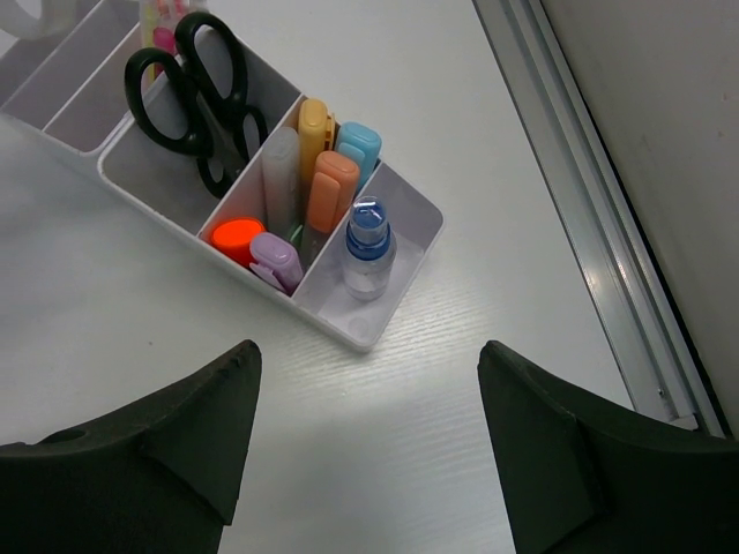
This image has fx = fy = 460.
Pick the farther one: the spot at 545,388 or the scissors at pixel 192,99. the scissors at pixel 192,99
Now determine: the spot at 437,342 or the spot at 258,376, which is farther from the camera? the spot at 437,342
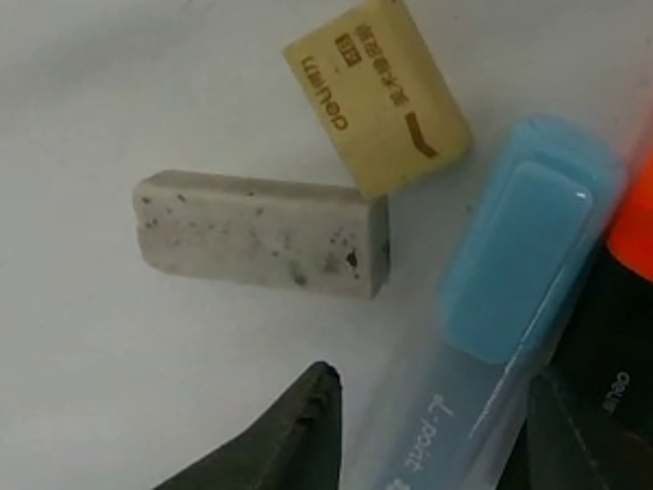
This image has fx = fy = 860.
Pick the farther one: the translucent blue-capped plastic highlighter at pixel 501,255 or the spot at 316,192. the spot at 316,192
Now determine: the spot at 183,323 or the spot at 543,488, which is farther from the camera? the spot at 183,323
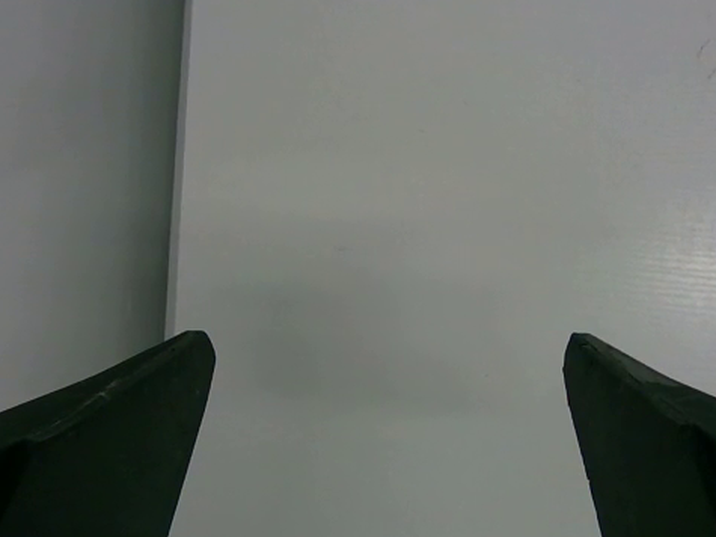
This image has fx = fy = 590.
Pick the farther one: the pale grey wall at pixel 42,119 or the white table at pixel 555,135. the pale grey wall
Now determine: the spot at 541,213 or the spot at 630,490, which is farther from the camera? the spot at 541,213
